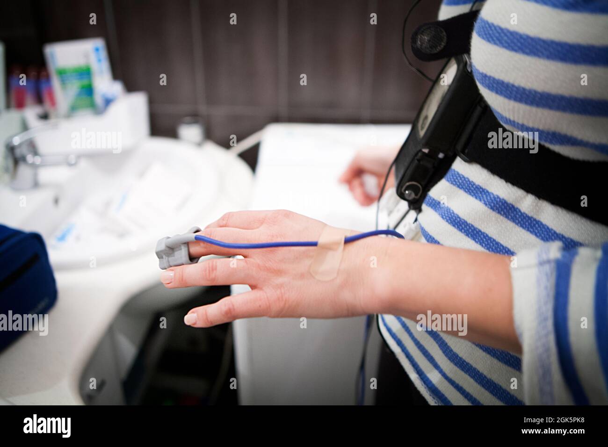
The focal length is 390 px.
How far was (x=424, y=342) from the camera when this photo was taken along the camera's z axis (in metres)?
0.45

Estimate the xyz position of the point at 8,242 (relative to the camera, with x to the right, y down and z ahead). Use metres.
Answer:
(-0.37, 0.02, 0.49)

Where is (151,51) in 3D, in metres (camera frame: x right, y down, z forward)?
(-0.43, -0.48, 1.10)

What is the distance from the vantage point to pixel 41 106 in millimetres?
1020

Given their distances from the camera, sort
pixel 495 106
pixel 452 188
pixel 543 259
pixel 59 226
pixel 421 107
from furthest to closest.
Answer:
pixel 59 226 > pixel 421 107 > pixel 452 188 > pixel 495 106 > pixel 543 259

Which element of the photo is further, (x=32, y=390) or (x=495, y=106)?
(x=32, y=390)

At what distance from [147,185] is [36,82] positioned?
17.2 inches

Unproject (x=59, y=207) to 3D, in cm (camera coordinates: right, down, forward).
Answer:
(-54, -3, 87)

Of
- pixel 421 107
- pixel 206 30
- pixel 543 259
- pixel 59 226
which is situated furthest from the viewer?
pixel 206 30

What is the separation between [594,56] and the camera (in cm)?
28

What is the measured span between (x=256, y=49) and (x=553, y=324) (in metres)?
1.02

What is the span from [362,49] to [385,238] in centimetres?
85

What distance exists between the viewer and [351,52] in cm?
106

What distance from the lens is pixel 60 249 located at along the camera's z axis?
68cm

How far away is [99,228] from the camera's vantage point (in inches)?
34.9

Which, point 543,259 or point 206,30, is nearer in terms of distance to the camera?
point 543,259

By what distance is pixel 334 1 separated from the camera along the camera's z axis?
101 cm

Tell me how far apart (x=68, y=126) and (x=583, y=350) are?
1057 millimetres

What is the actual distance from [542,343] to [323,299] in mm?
169

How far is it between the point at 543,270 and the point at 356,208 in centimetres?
43

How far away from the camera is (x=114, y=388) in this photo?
2.28 feet

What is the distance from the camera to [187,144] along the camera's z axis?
1095 millimetres
